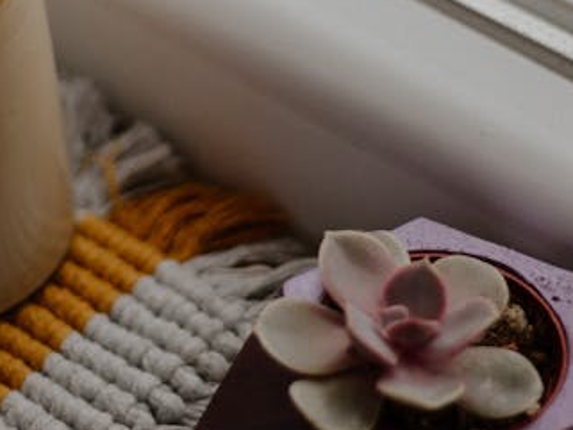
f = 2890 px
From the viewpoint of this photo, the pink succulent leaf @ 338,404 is 71.8cm away.
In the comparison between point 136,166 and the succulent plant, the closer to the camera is the succulent plant.
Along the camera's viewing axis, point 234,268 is 85.8cm out.
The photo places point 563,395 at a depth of 73.3cm.
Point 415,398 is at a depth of 70.9cm.
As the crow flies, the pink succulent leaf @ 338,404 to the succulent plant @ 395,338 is 2.2cm.
